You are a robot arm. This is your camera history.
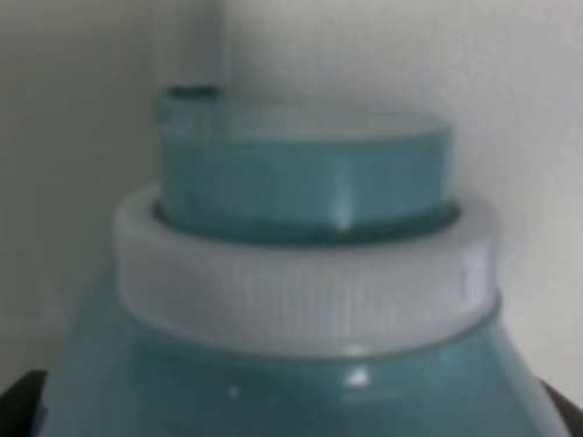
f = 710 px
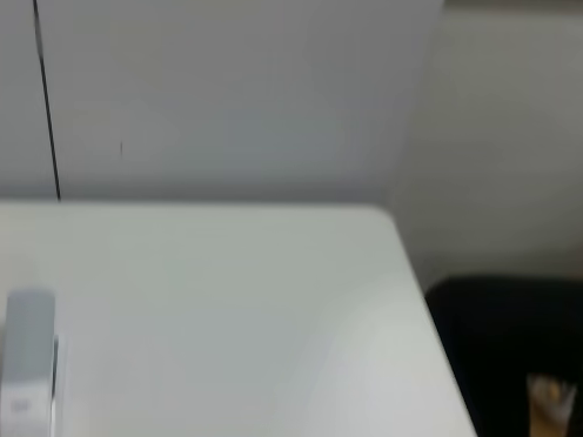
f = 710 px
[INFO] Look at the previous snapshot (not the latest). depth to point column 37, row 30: 115 millimetres.
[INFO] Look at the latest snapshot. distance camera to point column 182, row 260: 744 millimetres.
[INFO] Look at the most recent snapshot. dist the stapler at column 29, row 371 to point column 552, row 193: 826 millimetres.
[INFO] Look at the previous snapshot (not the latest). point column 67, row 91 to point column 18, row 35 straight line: 11 millimetres.
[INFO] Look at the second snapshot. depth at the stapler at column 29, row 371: 532 millimetres.
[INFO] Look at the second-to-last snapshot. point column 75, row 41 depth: 116 millimetres.
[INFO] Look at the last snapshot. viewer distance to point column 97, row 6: 679 millimetres.
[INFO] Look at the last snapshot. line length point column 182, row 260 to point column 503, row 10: 490 millimetres.
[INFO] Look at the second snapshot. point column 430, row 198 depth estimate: 1056 millimetres.
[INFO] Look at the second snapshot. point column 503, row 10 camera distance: 879 millimetres.
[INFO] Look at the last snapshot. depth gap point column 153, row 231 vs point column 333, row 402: 144 millimetres.
